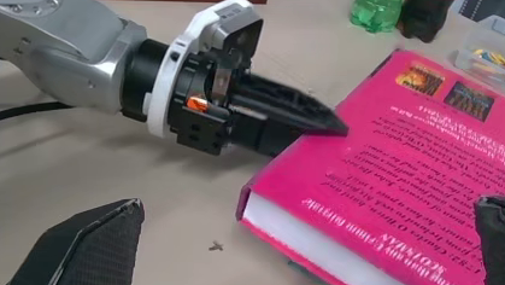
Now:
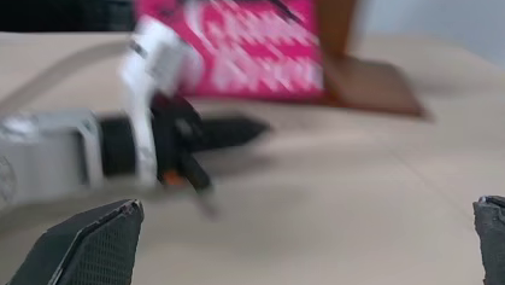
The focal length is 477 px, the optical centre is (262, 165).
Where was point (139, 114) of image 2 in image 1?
moved
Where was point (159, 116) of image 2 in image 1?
moved
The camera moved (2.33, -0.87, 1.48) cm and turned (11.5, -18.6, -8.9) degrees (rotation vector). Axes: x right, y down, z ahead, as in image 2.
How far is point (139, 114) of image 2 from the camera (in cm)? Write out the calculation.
Same point in image 1: it moved, so can't triangulate
Estimated depth: about 33.9 cm
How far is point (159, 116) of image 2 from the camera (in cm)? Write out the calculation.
Same point in image 1: it moved, so can't triangulate
Estimated depth: about 35.0 cm
